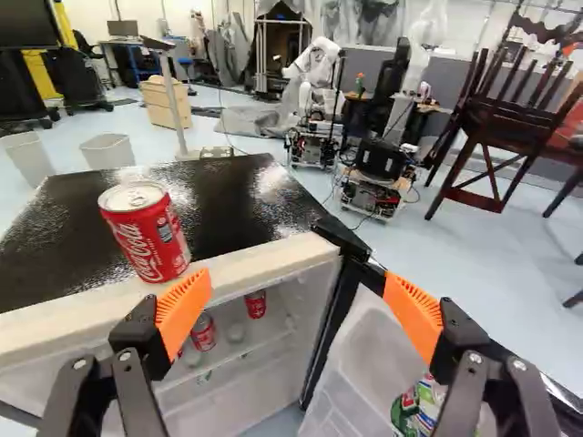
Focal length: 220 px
Of the two, the point at (x=224, y=193) and the point at (x=347, y=44), which is closest to the camera? Answer in a sentence. -> Checking the point at (x=224, y=193) against the point at (x=347, y=44), the one with less depth is the point at (x=224, y=193).
distance camera the point at (x=400, y=60)
Answer in a sentence. -> Looking through the camera, the point at (x=400, y=60) is about 189.4cm away.
How far is the point at (x=304, y=267) from where the picture was taken? Answer in a sentence. -> The camera's distance to the point at (x=304, y=267) comes out to 30.7cm.
What's the camera depth reading for the point at (x=425, y=29)? Answer in a sentence. -> The photo places the point at (x=425, y=29) at a depth of 131.3cm.
From the camera, how far is the point at (x=58, y=246)? Answer in a sentence. -> The estimated depth of the point at (x=58, y=246) from the camera is 29.4cm.
